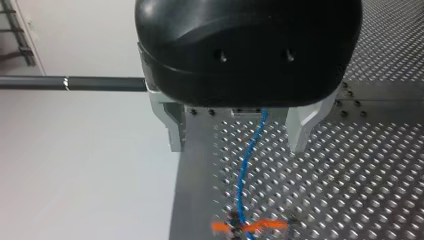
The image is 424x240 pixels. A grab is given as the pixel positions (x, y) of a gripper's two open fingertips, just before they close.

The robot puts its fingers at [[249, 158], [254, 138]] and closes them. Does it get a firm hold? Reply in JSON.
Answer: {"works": false, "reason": "too_narrow"}

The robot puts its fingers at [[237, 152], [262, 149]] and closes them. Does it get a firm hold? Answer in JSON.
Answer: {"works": true}

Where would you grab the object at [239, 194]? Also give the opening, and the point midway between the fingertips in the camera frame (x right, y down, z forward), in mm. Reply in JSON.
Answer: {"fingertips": [[234, 160], [256, 164]], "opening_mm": 29, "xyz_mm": [39, 43, 399]}

